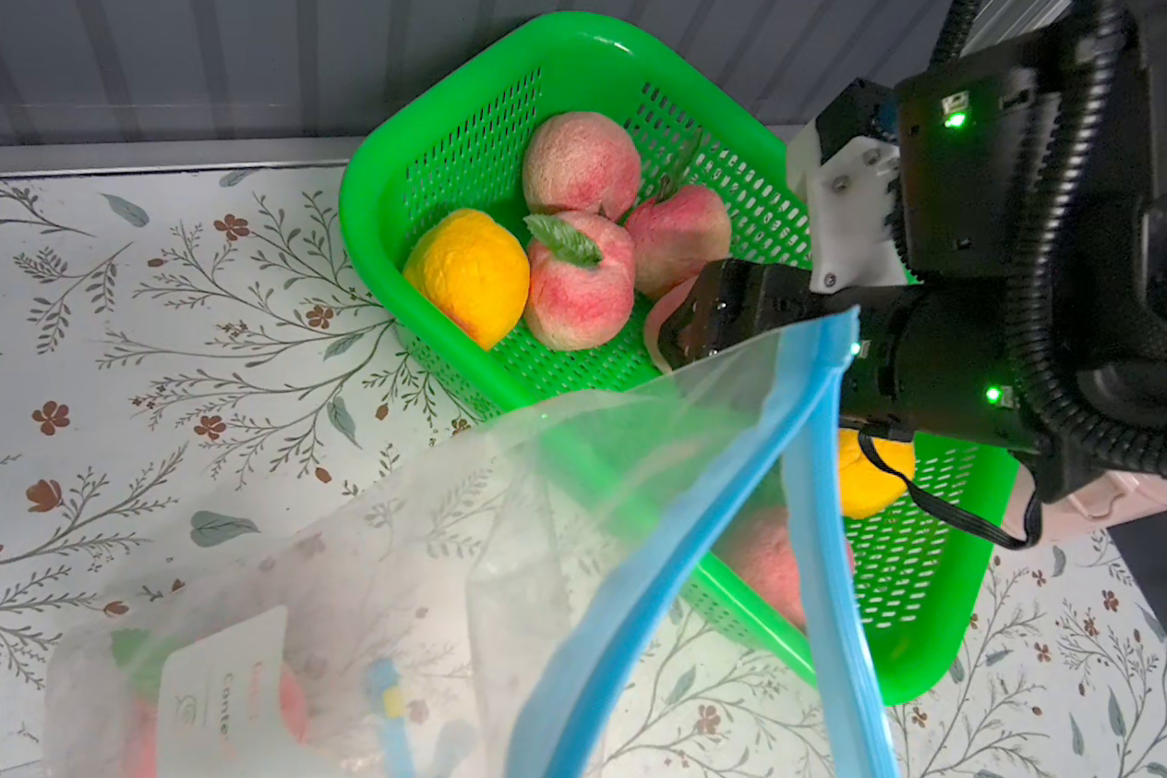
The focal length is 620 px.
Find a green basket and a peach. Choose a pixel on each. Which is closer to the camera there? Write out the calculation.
Green basket: pixel (439, 160), depth ≈ 33.7 cm
Peach: pixel (582, 160), depth ≈ 37.1 cm
Compare the depths: 33.7 < 37.1
Closer: green basket
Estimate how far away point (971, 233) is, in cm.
18.2
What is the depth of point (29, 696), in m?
0.276
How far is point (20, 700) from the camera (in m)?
0.275
